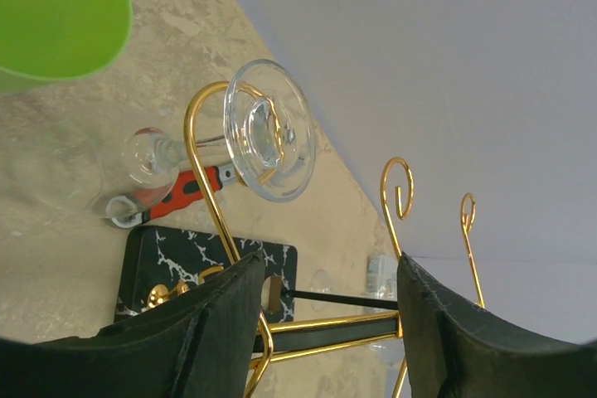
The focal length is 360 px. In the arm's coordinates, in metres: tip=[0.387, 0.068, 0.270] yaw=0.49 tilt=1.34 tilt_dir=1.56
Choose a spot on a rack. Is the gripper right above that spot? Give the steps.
Rack: at (333, 322)
Spot straight below the gripper: (22, 261)
Error right in the image ≈ 0.067 m
Error up in the image ≈ -0.036 m
Image right, in the arm's axes = (cos(yaw), sin(yaw)) = (cos(0.49), sin(0.49)) = (0.882, 0.471)
Image up, in the arm's axes = (-sin(yaw), cos(yaw)) = (-0.471, 0.882)
Move = error right × image right + error up × image up = 0.067 × (0.882, 0.471) + (-0.036) × (-0.471, 0.882) = (0.076, 0.000) m
New position = tip + move = (0.387, 0.068) + (0.076, 0.000) = (0.463, 0.068) m
Length of the move = √(0.076² + 0.000²) = 0.076 m
Lined up (within 0.02 m)? 0.076 ≥ 0.02, so no
